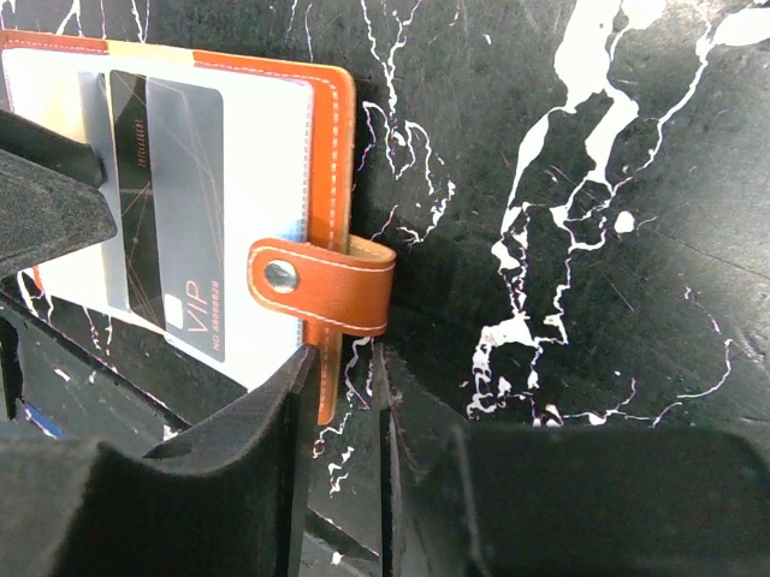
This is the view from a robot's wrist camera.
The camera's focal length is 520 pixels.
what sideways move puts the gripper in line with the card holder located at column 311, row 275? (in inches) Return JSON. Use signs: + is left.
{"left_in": 0.3}

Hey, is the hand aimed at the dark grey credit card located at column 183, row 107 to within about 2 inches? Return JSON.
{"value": false}

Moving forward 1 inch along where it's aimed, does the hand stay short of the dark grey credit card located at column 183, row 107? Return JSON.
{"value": true}

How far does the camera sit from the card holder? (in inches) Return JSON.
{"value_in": 5.4}

